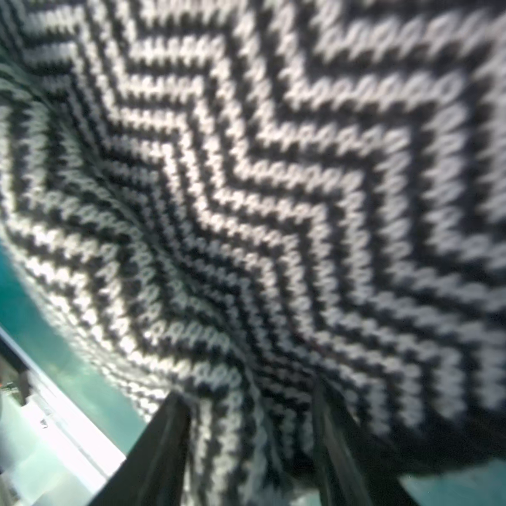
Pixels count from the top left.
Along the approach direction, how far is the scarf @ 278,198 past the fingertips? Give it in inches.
About 0.6 inches, forward only.
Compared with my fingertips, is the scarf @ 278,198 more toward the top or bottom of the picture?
The scarf @ 278,198 is nearer the top of the picture than the fingertips.
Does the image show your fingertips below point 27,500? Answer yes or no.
No.
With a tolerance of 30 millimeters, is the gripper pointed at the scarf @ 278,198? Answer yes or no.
no
